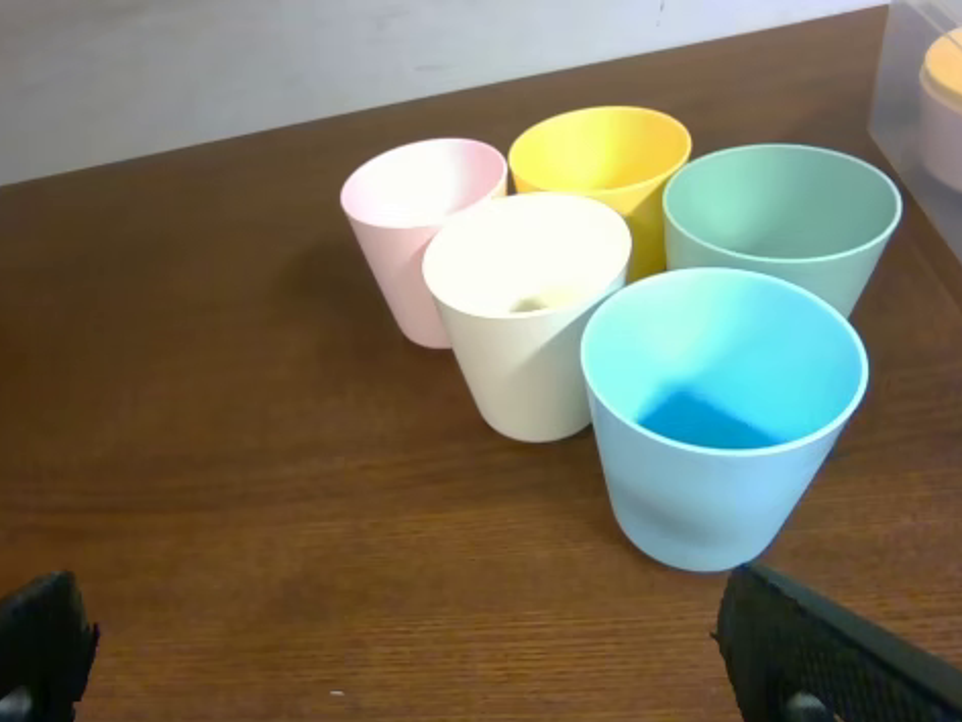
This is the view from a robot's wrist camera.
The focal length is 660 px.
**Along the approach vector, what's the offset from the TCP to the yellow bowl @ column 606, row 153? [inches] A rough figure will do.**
10 inches.

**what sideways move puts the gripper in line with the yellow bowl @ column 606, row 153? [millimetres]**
Right by 94 millimetres.

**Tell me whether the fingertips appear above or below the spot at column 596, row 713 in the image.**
Above.

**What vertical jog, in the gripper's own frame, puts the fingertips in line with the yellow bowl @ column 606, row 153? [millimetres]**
Up by 24 millimetres.

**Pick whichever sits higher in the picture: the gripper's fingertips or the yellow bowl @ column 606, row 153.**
The yellow bowl @ column 606, row 153.

